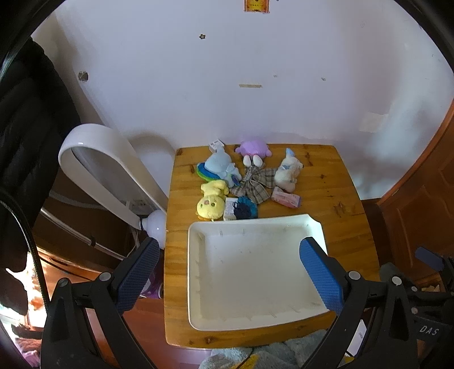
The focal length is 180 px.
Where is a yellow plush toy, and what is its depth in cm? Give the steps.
Pixel: (212, 205)
Edge pixels: (202, 197), (224, 202)
Apparent size = √((224 - 202)² + (202 - 197)²) = 23 px
True size ≈ 5.6 cm
Distance from the camera = focal length · true size / apparent size = 180 · 5.6 / 23 = 43.8 cm
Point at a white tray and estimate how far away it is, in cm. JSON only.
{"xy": [248, 278], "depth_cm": 36.5}
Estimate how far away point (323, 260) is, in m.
0.079
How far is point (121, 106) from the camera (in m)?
0.404
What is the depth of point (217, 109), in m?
0.444
